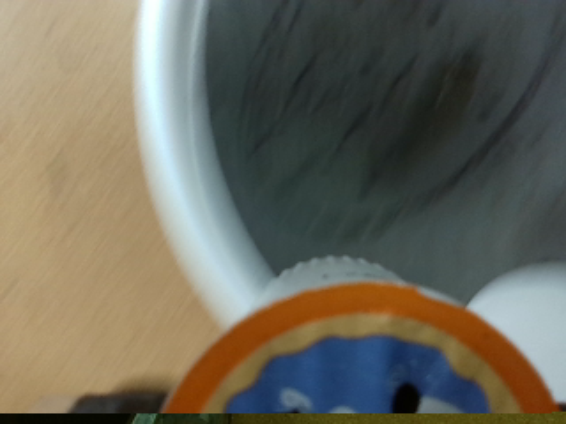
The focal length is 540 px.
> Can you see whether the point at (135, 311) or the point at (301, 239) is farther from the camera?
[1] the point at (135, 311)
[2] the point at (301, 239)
1
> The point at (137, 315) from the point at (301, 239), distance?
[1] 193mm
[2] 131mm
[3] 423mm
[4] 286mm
4
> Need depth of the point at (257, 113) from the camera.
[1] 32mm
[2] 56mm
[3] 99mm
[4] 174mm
4
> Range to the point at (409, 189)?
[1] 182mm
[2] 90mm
1
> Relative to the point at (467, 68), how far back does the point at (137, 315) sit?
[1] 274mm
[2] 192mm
1
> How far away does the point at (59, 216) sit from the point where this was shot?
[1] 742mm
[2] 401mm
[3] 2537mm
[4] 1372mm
2
